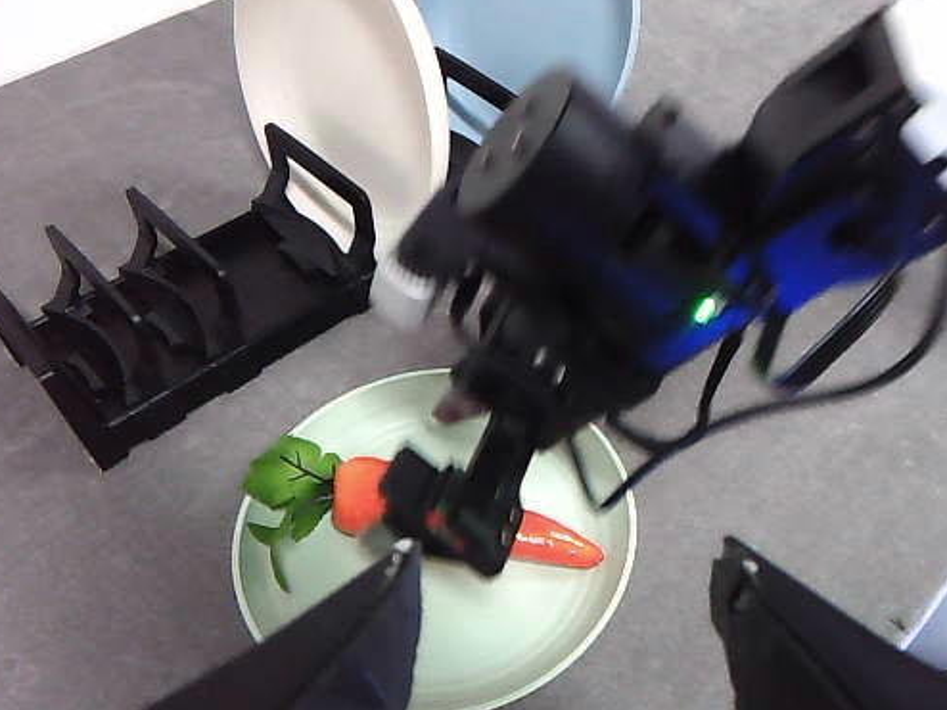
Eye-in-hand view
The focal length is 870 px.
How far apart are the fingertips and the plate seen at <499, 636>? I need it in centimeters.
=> roughly 30.9 cm
